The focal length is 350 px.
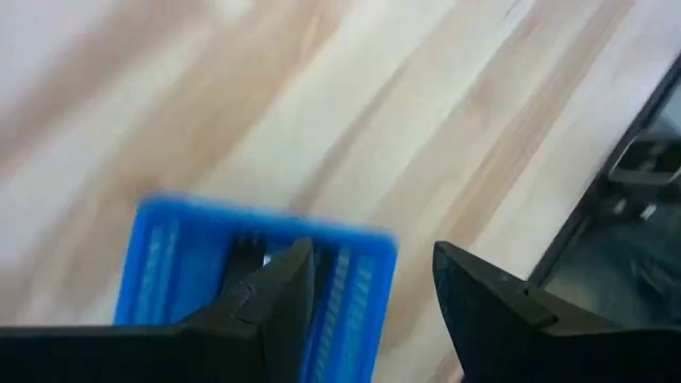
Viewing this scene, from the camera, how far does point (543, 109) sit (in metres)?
0.300

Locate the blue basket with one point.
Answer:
[170, 277]

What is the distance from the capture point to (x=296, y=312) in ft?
0.268

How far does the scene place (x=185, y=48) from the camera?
0.625 ft

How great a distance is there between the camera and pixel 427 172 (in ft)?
0.858

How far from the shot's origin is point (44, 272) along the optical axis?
17.8cm

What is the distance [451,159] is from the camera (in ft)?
0.882

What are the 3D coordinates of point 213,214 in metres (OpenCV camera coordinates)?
(-0.059, 0.009, 0.156)

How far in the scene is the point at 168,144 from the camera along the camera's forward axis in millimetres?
193

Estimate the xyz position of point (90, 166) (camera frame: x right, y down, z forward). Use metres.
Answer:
(-0.133, -0.015, 0.180)

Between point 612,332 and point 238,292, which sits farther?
point 238,292

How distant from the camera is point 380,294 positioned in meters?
0.174

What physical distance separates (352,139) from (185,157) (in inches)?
4.15

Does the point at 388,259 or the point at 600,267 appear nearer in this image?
the point at 388,259

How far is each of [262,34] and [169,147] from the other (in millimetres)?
86

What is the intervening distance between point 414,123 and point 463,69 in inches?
2.39

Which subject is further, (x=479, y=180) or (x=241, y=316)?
(x=479, y=180)

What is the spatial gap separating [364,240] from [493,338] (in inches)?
4.31
